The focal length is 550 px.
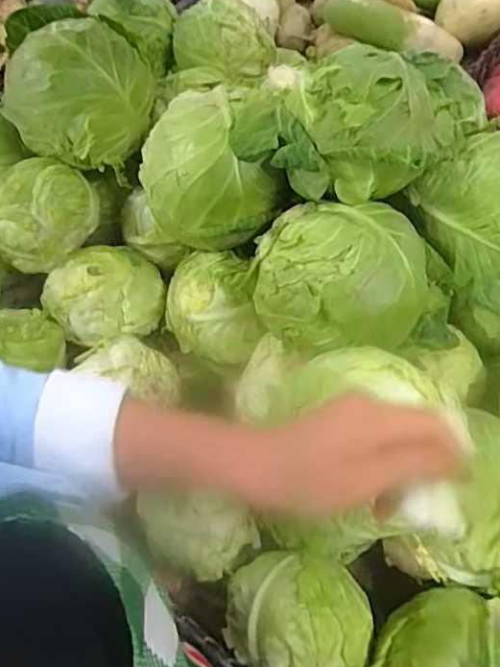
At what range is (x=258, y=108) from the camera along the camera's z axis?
1.847 feet

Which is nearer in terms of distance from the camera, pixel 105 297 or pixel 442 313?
pixel 442 313

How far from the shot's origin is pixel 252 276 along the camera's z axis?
576 mm

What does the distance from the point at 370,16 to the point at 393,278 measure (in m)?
0.709

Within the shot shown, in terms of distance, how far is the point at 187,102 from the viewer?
57.1 centimetres

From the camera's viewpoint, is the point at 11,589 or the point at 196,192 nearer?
the point at 11,589

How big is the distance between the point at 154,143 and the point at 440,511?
1.467ft

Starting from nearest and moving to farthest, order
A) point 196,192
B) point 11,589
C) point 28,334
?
1. point 11,589
2. point 196,192
3. point 28,334

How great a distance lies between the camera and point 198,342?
0.646 metres

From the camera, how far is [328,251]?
500 mm

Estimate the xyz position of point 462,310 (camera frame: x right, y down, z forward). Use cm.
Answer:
(23.9, -3.0, 63.0)

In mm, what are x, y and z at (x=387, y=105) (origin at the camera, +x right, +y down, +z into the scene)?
(129, -216, 494)

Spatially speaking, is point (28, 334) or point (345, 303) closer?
point (345, 303)

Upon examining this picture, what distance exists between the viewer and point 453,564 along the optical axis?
50.9 cm

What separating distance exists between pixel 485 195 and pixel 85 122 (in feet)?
1.482

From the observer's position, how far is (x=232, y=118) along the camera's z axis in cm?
54.0

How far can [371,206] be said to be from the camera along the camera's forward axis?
0.534 metres

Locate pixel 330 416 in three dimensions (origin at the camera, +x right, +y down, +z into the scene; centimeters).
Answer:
(4.8, 4.6, 33.8)

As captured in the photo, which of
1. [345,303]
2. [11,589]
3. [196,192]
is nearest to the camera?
[11,589]

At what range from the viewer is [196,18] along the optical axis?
2.507 ft

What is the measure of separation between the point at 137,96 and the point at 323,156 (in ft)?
0.913

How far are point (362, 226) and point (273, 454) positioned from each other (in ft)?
0.846

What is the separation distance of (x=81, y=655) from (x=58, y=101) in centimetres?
55.3
